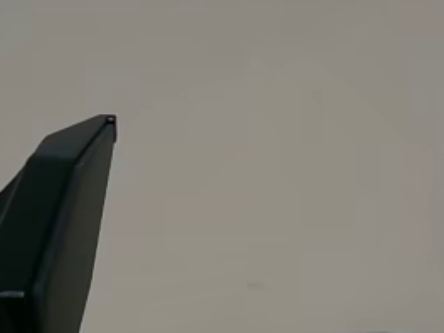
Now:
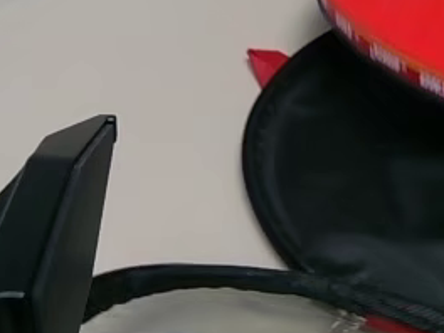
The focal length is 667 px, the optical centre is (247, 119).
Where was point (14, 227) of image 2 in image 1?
on the gripper
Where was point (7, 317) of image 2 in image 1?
on the gripper
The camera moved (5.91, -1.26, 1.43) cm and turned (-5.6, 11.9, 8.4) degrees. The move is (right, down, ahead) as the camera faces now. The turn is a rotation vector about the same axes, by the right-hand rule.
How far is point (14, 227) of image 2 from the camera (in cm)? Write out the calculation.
Match in image 1: it moves with the camera, so can't triangulate
Estimated depth: about 8.7 cm
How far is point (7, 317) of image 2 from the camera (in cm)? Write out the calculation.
Match in image 1: it moves with the camera, so can't triangulate
Estimated depth: about 7.8 cm
